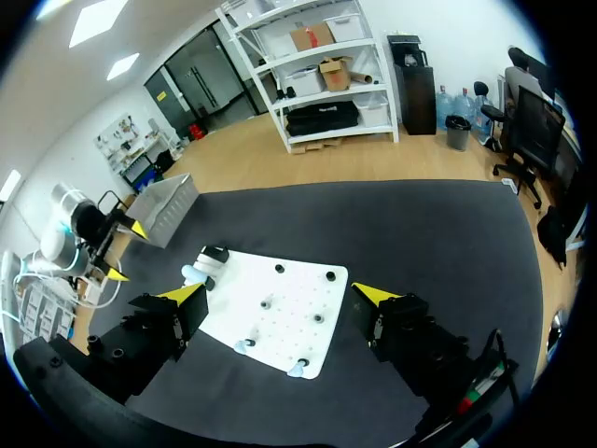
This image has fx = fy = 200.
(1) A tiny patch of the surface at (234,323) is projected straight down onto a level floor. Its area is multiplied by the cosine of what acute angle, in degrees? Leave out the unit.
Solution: 1
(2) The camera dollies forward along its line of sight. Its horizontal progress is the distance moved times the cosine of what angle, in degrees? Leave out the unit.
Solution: 47
